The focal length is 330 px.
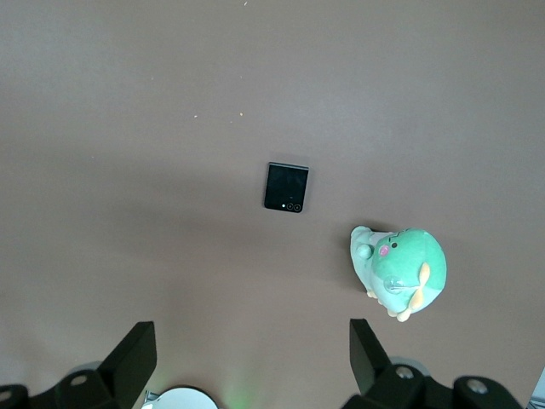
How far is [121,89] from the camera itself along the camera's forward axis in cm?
58.0

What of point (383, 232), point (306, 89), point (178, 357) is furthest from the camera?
point (178, 357)

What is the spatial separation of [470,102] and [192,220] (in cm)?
53.8

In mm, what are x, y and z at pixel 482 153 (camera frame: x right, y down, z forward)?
(371, -93, 583)

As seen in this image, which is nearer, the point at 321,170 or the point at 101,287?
the point at 321,170

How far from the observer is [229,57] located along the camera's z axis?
56.6cm

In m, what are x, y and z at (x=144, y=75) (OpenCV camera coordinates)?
(-0.228, -0.229, 0.575)

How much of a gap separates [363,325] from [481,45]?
60.8 centimetres

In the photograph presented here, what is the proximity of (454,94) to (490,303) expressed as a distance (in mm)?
404

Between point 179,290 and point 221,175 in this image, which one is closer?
point 221,175

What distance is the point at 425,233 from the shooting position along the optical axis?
0.462 m

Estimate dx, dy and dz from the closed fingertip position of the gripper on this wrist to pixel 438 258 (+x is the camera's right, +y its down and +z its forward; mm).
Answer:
(237, 13, 287)

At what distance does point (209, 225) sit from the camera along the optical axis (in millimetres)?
621

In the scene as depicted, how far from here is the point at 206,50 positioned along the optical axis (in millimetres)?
565

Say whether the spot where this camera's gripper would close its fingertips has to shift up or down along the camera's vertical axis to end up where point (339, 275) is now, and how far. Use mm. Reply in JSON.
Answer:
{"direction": "down", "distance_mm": 74}

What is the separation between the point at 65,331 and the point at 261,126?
1.878ft

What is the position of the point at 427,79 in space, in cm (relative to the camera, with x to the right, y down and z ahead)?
(26.3, -21.7, 56.3)

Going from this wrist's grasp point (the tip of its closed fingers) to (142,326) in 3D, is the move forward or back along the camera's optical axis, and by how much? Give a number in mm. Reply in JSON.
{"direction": "back", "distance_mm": 23}

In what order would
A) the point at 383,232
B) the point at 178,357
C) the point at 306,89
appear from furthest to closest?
1. the point at 178,357
2. the point at 383,232
3. the point at 306,89

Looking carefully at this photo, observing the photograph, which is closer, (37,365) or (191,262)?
(191,262)

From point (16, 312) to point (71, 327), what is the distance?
0.115 metres

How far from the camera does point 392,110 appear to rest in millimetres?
575

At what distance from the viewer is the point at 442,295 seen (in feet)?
2.078

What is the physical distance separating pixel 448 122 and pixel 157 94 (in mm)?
514

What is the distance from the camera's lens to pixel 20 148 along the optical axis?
0.602 metres

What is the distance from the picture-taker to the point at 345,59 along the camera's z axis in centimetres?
56.1

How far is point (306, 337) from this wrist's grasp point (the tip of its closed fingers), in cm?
54.0
